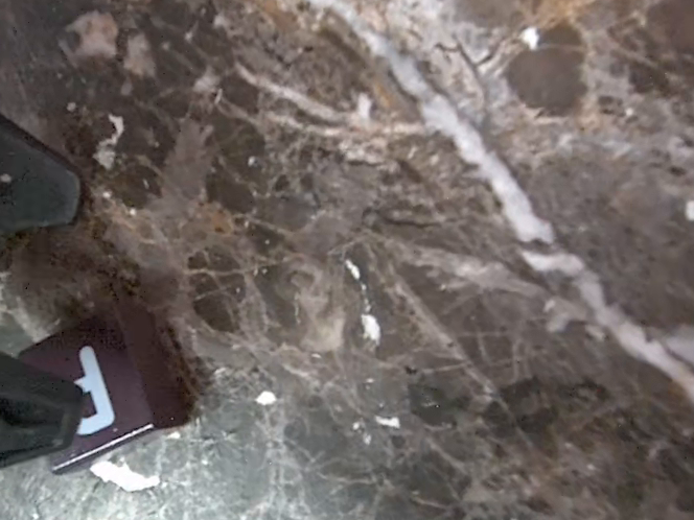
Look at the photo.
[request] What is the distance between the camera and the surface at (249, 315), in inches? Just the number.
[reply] 6.5
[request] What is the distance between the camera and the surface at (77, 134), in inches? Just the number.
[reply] 7.3
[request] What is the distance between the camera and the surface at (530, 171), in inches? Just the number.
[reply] 6.1
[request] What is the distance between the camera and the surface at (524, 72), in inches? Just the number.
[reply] 6.2
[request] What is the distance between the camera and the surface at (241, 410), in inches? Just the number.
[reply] 6.4
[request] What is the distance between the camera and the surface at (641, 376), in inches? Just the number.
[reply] 5.7
